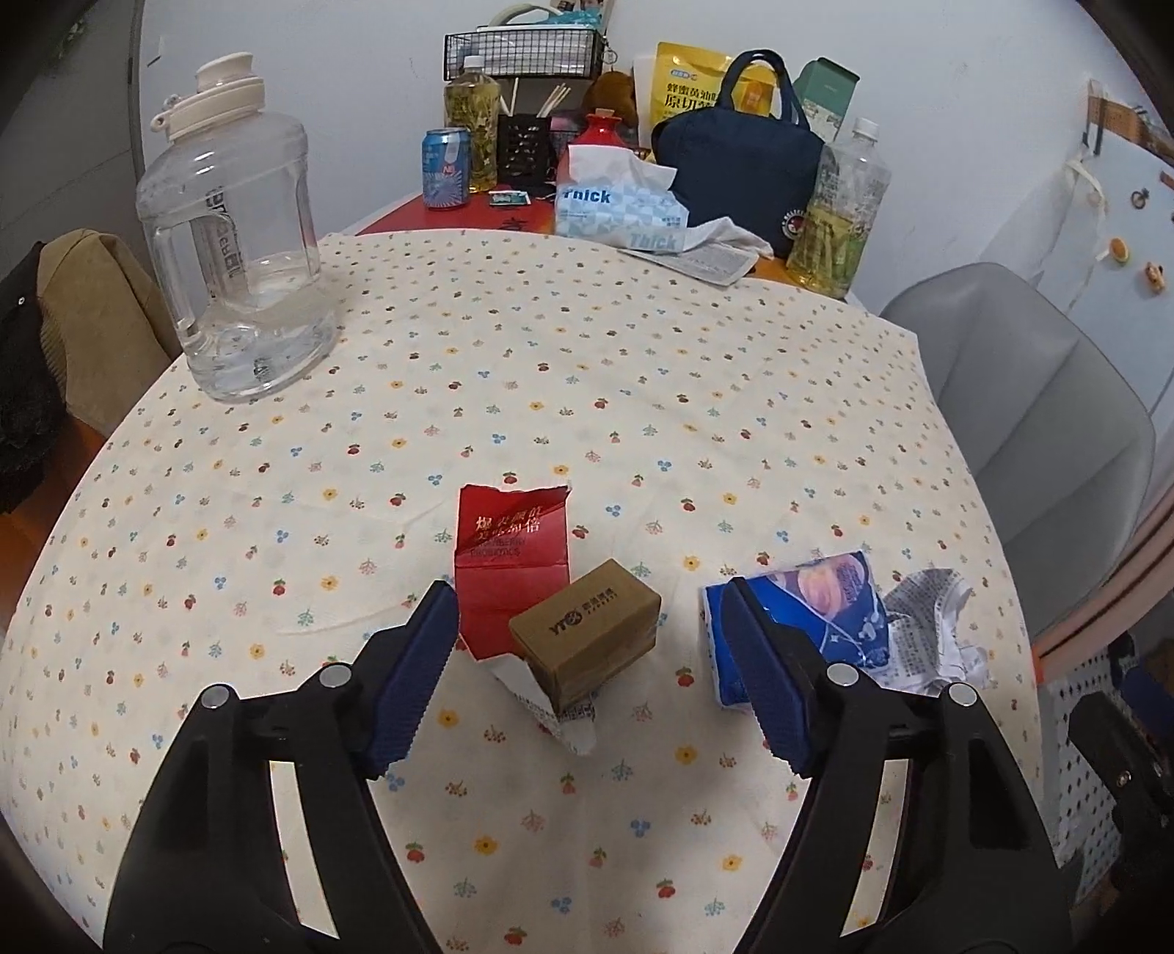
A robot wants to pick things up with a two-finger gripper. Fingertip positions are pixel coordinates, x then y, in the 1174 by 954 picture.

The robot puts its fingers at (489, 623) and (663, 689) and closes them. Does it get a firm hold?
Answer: Yes

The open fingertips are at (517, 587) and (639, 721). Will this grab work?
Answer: Yes

